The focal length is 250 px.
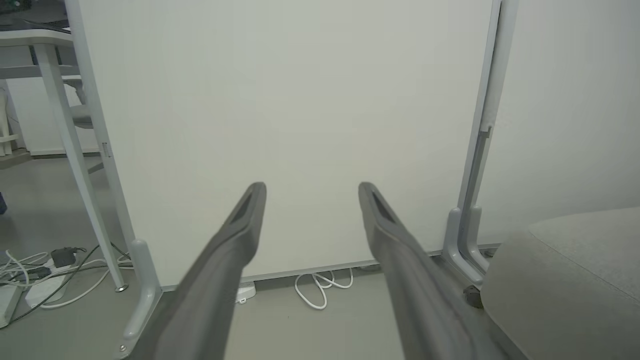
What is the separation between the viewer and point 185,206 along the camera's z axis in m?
0.64

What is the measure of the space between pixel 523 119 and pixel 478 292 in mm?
545

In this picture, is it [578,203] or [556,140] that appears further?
[578,203]

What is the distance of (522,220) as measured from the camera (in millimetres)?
866

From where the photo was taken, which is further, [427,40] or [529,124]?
[529,124]

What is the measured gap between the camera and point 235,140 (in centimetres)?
61.1

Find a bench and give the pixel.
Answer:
[29, 37]

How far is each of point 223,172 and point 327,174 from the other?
0.28m

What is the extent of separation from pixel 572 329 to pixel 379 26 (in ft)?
2.31

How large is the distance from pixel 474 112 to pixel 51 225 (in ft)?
6.43

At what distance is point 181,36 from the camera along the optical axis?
52.1cm

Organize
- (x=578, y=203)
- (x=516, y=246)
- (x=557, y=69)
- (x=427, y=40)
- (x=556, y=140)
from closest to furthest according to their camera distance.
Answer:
(x=516, y=246), (x=427, y=40), (x=557, y=69), (x=556, y=140), (x=578, y=203)

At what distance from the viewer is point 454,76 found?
25.74 inches

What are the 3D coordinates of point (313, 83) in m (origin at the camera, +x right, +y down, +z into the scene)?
(-0.016, -0.219, 0.600)

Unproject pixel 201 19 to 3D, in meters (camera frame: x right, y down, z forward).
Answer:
(-0.258, -0.331, 0.517)

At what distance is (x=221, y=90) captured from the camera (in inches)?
22.45

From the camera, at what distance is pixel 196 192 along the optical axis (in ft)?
2.09

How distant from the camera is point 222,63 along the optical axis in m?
0.55
